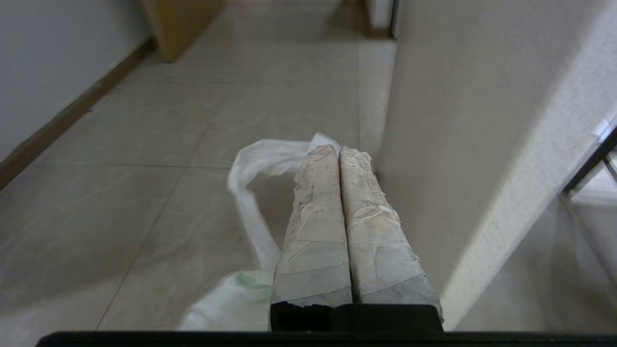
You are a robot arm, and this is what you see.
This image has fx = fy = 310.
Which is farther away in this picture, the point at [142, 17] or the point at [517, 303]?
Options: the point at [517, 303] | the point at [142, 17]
the point at [142, 17]

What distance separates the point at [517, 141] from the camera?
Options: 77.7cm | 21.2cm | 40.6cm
21.2cm

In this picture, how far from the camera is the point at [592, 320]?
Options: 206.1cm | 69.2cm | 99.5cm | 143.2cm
69.2cm

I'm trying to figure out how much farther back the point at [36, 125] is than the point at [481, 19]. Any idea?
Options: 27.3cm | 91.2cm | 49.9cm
91.2cm

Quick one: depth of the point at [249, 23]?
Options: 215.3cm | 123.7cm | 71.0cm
215.3cm

